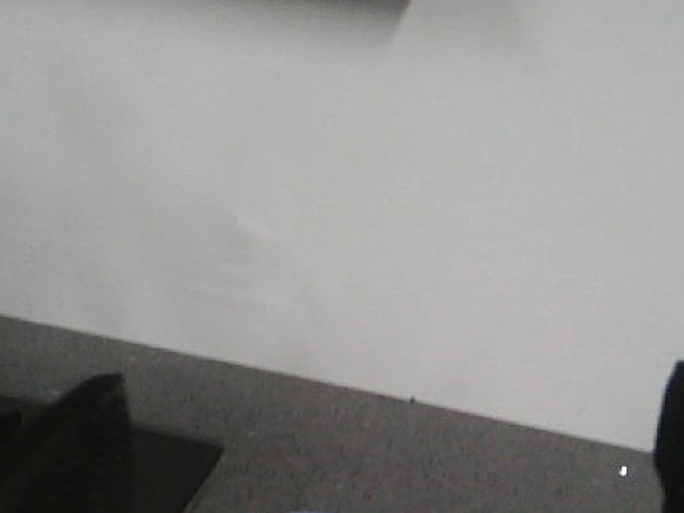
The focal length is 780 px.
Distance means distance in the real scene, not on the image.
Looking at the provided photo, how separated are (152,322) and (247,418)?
120 millimetres

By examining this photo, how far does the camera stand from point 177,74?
0.526 m

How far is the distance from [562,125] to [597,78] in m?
0.036

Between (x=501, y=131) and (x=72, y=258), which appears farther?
(x=72, y=258)

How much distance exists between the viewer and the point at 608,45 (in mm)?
475

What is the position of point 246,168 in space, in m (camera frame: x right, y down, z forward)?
(-0.065, -0.061, 0.539)

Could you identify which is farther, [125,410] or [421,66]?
[421,66]

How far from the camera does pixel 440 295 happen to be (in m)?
0.545

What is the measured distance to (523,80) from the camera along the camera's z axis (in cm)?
49.0

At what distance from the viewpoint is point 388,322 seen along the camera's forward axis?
0.557 metres

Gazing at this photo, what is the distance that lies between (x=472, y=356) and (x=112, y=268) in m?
0.268

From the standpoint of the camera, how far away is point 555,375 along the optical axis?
0.549 m

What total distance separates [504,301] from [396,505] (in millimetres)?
160

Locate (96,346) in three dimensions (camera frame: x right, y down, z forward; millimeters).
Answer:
(-177, 64, 587)

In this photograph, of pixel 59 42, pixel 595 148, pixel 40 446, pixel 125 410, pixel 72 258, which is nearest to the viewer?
pixel 40 446

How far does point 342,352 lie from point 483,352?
0.102 m

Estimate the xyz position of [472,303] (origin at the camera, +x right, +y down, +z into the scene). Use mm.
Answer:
(92, 33, 543)

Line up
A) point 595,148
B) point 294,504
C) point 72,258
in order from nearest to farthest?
point 294,504 < point 595,148 < point 72,258

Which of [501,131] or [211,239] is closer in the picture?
[501,131]

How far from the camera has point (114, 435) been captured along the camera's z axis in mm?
108

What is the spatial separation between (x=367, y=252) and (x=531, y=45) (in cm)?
17.7

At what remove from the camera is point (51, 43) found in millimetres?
538

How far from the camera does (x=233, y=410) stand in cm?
53.0
